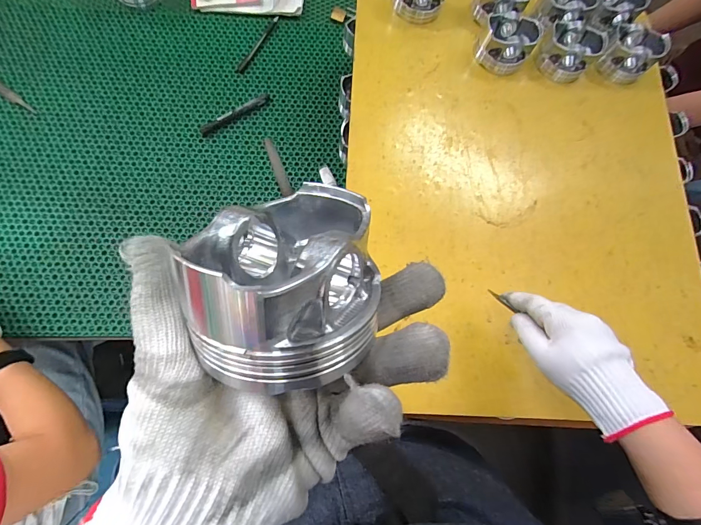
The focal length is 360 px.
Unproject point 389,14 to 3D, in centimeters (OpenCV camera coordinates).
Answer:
(5.9, -37.9, 54.8)

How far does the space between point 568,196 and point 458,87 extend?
0.22m

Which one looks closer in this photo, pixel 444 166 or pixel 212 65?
pixel 444 166

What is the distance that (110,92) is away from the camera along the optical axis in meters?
0.67

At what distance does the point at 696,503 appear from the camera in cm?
25.7

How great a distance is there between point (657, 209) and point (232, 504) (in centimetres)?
62.1

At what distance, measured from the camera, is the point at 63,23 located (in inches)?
27.17

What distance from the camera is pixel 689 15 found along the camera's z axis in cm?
80.4

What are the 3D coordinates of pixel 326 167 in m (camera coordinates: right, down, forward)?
(-0.045, -0.176, 0.664)

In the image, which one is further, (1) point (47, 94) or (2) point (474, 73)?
(1) point (47, 94)

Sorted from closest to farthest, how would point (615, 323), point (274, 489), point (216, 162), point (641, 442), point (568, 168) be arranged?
point (274, 489), point (641, 442), point (615, 323), point (568, 168), point (216, 162)

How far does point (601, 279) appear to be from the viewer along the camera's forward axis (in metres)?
0.48

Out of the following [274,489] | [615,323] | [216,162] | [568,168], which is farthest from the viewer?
[216,162]

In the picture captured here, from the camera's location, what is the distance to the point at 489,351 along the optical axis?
1.441 ft

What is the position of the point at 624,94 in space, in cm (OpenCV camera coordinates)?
(42.3, -25.9, 55.4)

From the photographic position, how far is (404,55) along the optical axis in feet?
1.75

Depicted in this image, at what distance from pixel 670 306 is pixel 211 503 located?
587 millimetres

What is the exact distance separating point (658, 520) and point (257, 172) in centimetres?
66.3

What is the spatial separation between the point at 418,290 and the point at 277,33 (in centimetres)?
74.9

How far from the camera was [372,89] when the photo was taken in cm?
51.6

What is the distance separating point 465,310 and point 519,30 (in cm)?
41.6

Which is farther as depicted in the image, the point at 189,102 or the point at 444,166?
the point at 189,102

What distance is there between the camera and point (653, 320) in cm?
47.0
